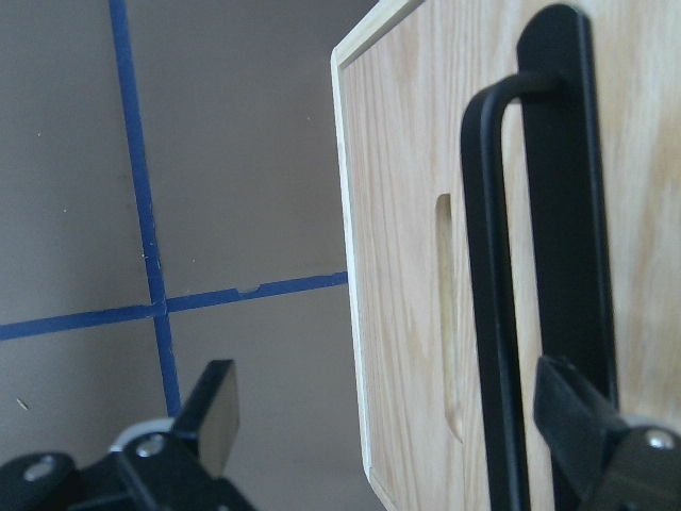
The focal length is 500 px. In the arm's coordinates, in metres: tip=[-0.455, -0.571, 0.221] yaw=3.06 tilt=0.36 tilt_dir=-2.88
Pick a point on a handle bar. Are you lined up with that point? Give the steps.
Handle bar: pixel (495, 277)
Where the gripper would land: (272, 284)
Gap right in the image ≈ 0.025 m
Gap up in the image ≈ 0.032 m
Image right, in the arm's axes = (cos(yaw), sin(yaw)) = (cos(3.06), sin(3.06)) = (-0.997, 0.082)
Image up, in the arm's axes = (-sin(yaw), cos(yaw)) = (-0.082, -0.997)
Move = gap right × image right + gap up × image up = 0.025 × (-0.997, 0.082) + 0.032 × (-0.082, -0.997) = (-0.028, -0.030) m
New position = tip + move = (-0.455, -0.571) + (-0.028, -0.030) = (-0.483, -0.601) m
Distance to move = √((-0.028)² + (-0.030)²) = 0.041 m
Lined up (within 0.02 m)? 0.041 ≥ 0.02, so no
